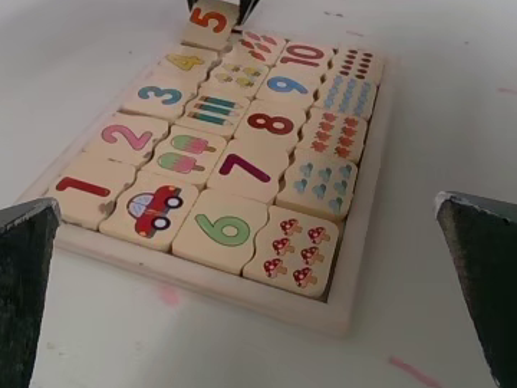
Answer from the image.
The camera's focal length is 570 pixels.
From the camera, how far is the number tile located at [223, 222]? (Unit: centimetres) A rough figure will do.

Depth: 21cm.

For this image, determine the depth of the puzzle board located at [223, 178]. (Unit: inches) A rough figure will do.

It's roughly 9in from the lens.

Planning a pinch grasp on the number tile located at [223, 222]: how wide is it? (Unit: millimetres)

Around 25mm across.

